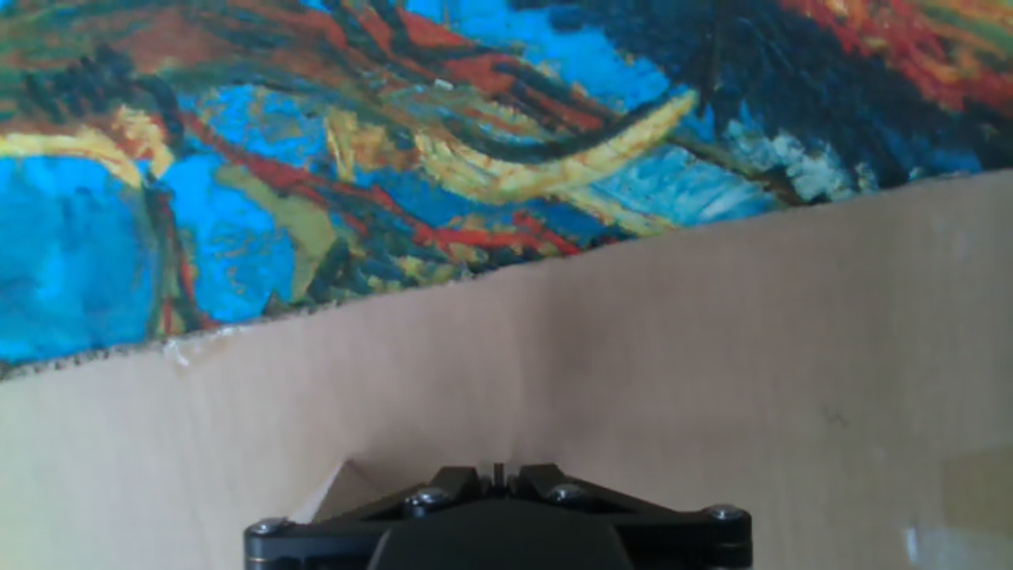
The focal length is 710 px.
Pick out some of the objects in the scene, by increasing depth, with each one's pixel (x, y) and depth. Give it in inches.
- colorful abstract painting: [168, 168], 10.4 in
- brown cardboard sheet: [839, 376], 11.0 in

